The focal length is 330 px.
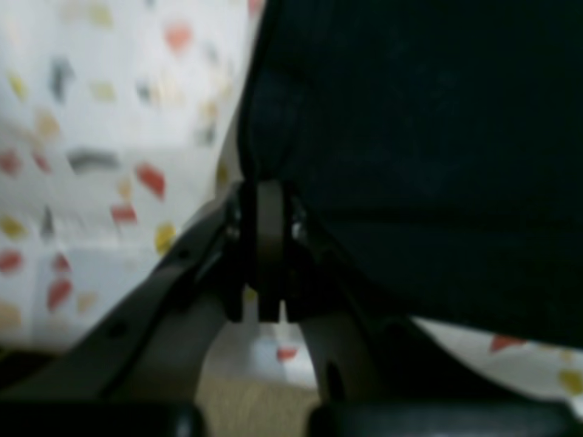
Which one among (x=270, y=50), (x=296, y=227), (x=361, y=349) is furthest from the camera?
(x=270, y=50)

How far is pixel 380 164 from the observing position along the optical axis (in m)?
0.134

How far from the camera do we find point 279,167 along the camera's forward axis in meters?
0.128

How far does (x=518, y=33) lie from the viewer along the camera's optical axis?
132 millimetres

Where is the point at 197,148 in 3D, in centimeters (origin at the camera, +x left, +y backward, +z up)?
(3.8, -13.0, 2.8)

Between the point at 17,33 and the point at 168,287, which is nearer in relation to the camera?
the point at 168,287

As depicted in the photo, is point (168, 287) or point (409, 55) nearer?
point (168, 287)

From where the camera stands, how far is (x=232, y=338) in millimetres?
128

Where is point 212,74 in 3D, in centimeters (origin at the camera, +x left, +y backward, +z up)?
(3.1, -12.8, 5.7)

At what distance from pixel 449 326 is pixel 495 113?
0.086 m

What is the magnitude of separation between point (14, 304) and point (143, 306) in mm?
90

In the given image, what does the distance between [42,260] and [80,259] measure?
1.4 centimetres

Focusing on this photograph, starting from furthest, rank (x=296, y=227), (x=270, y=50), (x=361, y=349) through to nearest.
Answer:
1. (x=270, y=50)
2. (x=296, y=227)
3. (x=361, y=349)

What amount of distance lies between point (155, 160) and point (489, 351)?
0.158 meters

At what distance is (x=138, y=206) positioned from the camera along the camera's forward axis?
13.0 centimetres

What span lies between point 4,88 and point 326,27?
127 millimetres

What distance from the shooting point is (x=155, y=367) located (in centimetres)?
6.0

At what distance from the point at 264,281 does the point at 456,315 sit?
9.0 centimetres

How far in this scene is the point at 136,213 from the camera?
0.130m

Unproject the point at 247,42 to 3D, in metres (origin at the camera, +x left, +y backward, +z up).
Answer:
(0.017, -0.127, 0.068)

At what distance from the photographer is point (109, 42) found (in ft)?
0.407

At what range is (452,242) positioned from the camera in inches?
5.52
